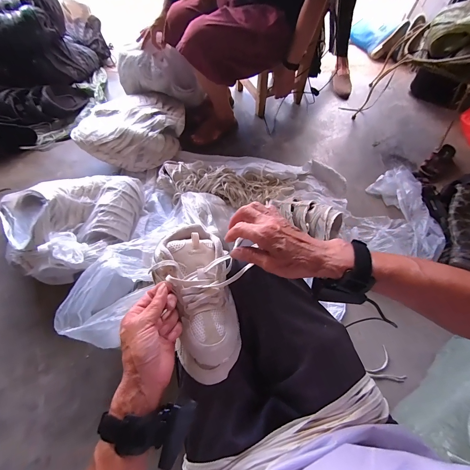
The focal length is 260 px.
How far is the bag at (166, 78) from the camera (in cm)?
116.4
